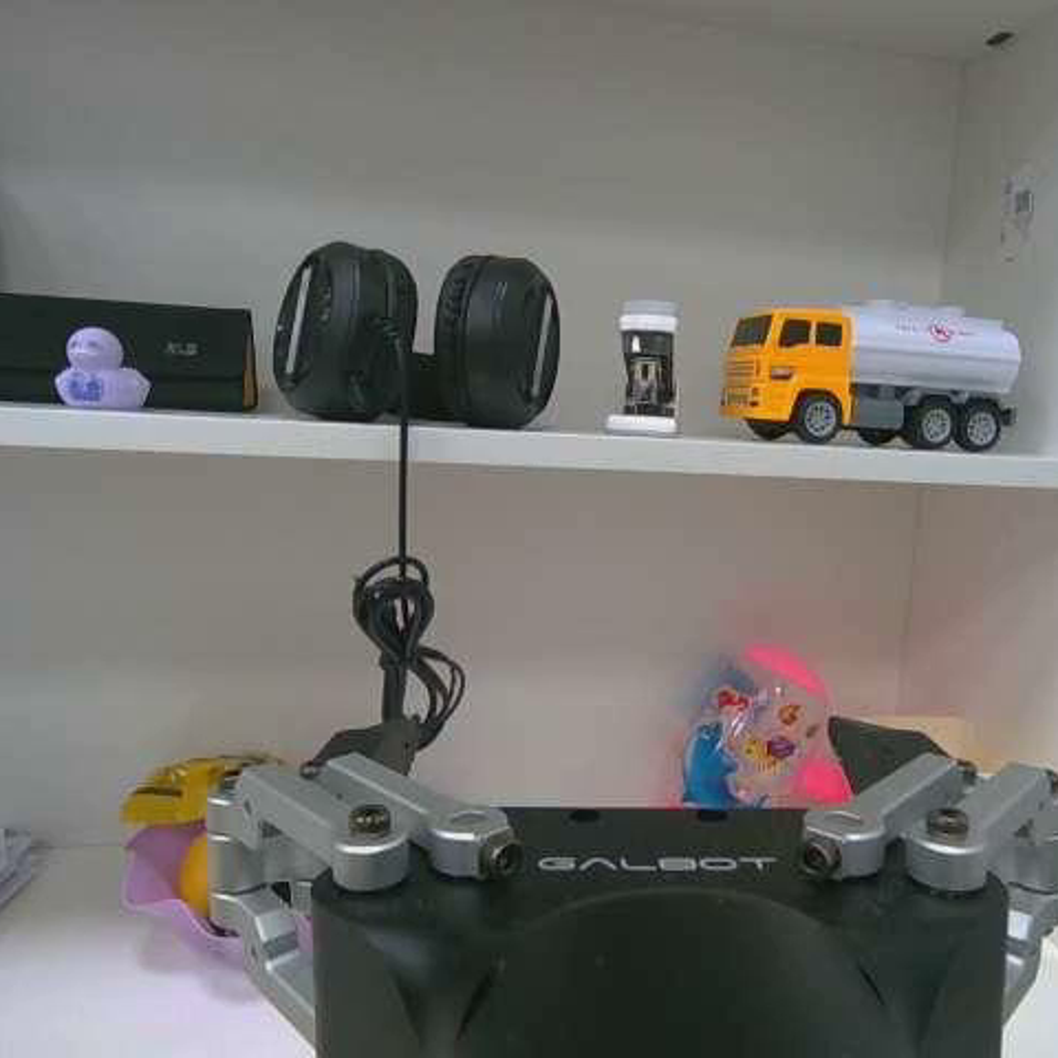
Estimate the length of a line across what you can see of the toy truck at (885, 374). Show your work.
Real size ≈ 20.3 cm
Edges: (725, 367), (1016, 380)
Apparent size = √((1016 - 725)² + (380 - 367)²) = 291 px
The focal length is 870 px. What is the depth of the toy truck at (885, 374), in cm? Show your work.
Depth = focal length · real size / apparent size = 870 · 20.3 / 291 = 60.7 cm
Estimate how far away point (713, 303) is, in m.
0.712
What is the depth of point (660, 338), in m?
0.522
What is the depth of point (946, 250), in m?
0.744
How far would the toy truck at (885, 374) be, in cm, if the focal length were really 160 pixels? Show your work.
Depth = focal length · real size / apparent size = 160 · 20.3 / 291 = 11.2 cm
